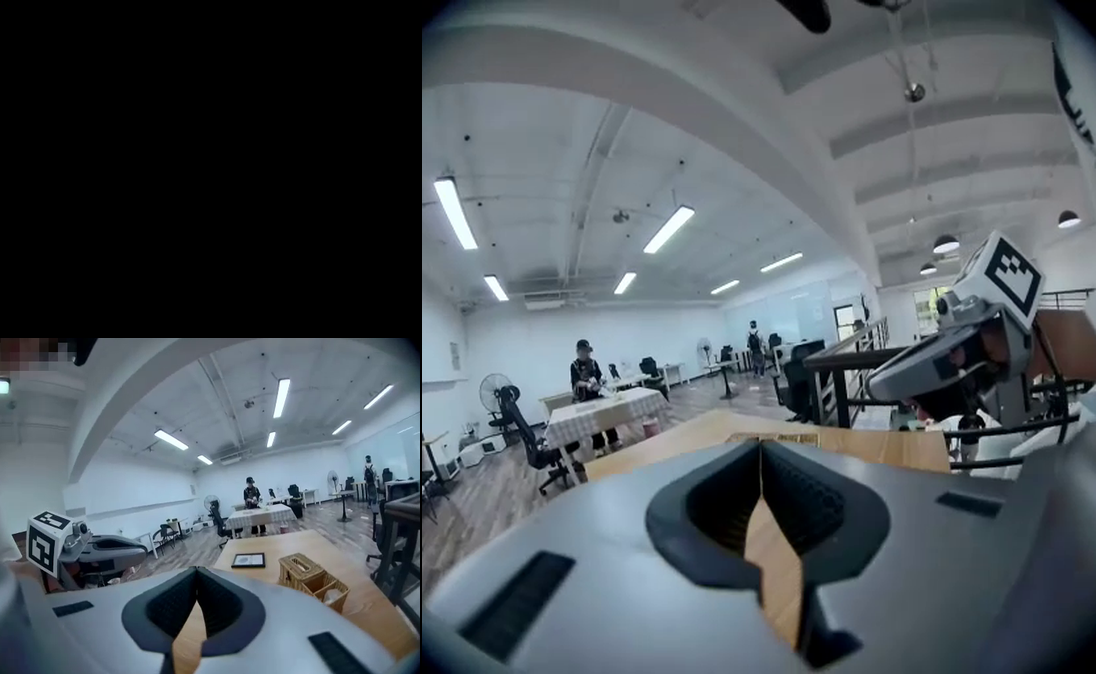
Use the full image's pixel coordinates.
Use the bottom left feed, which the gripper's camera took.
Tell me how far into the scene the point at x=257, y=454 sits, measured from the camera. -> 5.61 meters
If you stretched a string from the point at x=257, y=454 straight to the point at x=172, y=463, how long would it be? -> 4.25 meters
Of the point at x=151, y=528 and the point at x=212, y=481, which is a longer way from the camera? -> the point at x=212, y=481
If you stretched a string from the point at x=145, y=451 straight to the point at x=212, y=481, how long would it be? -> 4.12 meters
Depth of the point at x=145, y=451 from the viewer? -> 3.64 meters
Not the pixel distance, the real one: how far is the point at x=203, y=506 from the point at x=151, y=528? -> 3.87 meters
